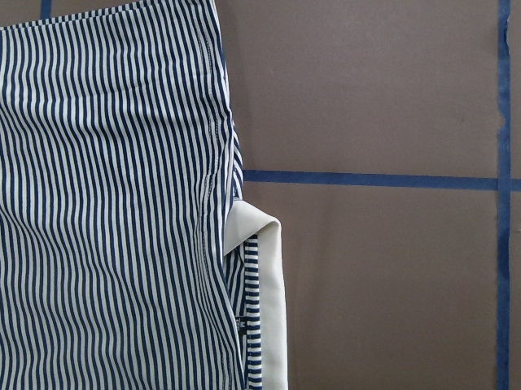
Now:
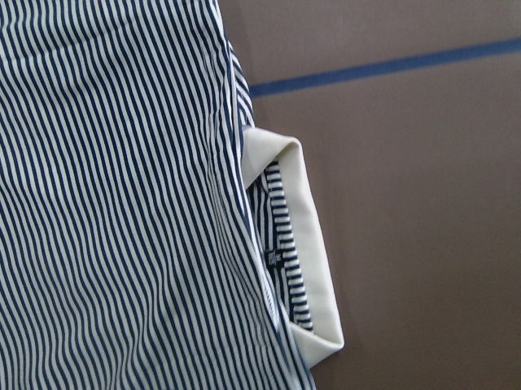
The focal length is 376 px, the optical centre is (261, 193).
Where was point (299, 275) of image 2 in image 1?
[259, 345]
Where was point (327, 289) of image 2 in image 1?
[282, 361]
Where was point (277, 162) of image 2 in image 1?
[256, 237]
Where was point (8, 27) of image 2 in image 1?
[36, 69]
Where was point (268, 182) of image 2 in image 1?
[245, 252]
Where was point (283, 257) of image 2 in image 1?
[247, 324]
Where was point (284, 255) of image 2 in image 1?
[248, 323]
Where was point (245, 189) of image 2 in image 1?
[225, 254]
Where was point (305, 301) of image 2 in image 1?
[260, 370]
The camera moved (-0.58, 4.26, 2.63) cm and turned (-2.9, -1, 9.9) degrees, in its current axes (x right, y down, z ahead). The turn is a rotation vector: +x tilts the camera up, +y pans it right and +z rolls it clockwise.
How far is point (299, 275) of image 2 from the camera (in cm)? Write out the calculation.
Match in image 1: (259, 345)
Lens distortion: small
Corrected for the turn = (259, 345) rotated by (2.9, 1, -9.9) degrees = (290, 321)
Parallax in y = 321 - 275 = 46 px
Pixels from centre = 321 - 193 = 128 px
Depth = (focal length * move down - pixels from centre * move ahead) / parallax = (376 * 4.26 - 128 * 2.63) / 46 = (1601.76 - 336.64) / 46 = 1265.12 / 46 = 27.5 cm
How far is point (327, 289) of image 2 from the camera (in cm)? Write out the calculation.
Match in image 1: (282, 361)
Lens distortion: small
Corrected for the turn = (282, 361) rotated by (2.9, 1, -9.9) degrees = (314, 333)
Parallax in y = 333 - 289 = 44 px
Pixels from centre = 333 - 193 = 140 px
Depth = (focal length * move down - pixels from centre * move ahead) / parallax = (376 * 4.26 - 140 * 2.63) / 44 = (1601.76 - 368.2) / 44 = 1233.56 / 44 = 28.0 cm
